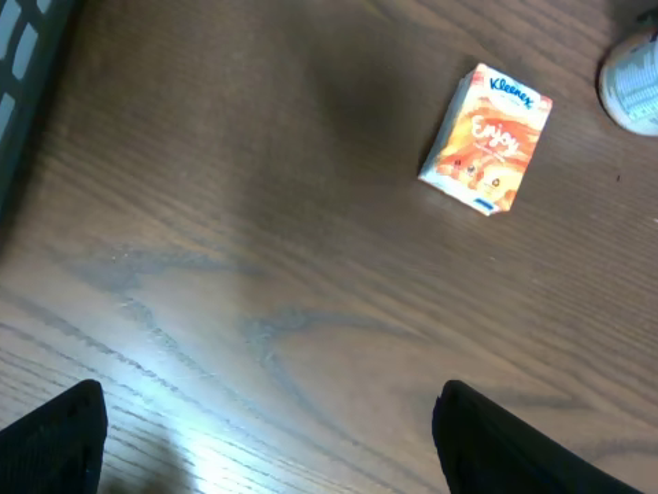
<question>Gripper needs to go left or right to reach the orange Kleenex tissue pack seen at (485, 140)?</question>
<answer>right</answer>
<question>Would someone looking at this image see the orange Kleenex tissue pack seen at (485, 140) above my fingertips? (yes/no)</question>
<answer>yes</answer>
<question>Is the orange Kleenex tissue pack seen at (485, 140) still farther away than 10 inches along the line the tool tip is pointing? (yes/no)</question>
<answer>no</answer>
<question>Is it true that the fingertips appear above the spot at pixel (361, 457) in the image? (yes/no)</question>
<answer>yes</answer>
